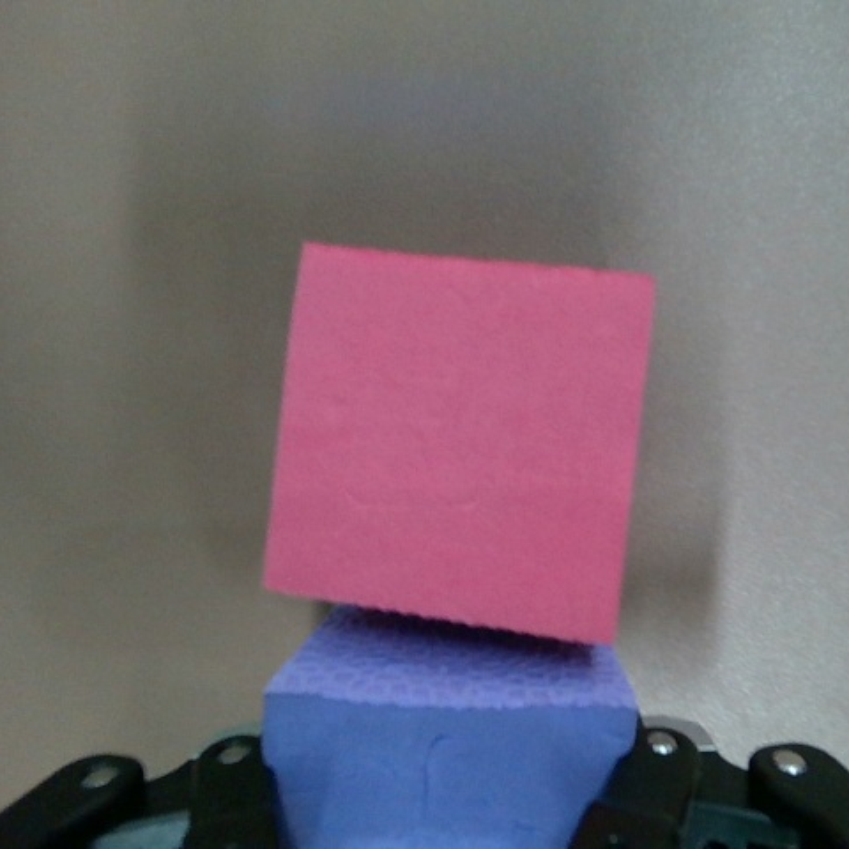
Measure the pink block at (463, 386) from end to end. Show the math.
True span ≈ 5.6 cm
Edge pixels: (437, 615), (478, 262)
Span in the image = √((478 - 437)² + (615 - 262)²) = 355 px
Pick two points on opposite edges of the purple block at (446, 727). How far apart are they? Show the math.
True span ≈ 5.7 cm
Edge pixels: (264, 727), (635, 727)
Span in the image = 635 - 264 = 371 px
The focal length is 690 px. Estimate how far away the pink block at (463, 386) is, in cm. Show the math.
Depth = focal length × true span / span in the image = 690 × 5.6 / 355 = 10.9 cm
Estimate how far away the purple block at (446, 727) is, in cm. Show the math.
Depth = focal length × true span / span in the image = 690 × 5.7 / 371 = 10.6 cm
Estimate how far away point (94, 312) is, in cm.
18.1
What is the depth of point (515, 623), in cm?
10.6
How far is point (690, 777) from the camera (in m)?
0.10
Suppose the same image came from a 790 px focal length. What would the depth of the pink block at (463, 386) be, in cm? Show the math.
Depth = focal length × true span / span in the image = 790 × 5.6 / 355 = 12.5 cm
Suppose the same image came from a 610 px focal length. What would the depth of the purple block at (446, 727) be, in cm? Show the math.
Depth = focal length × true span / span in the image = 610 × 5.7 / 371 = 9.4 cm
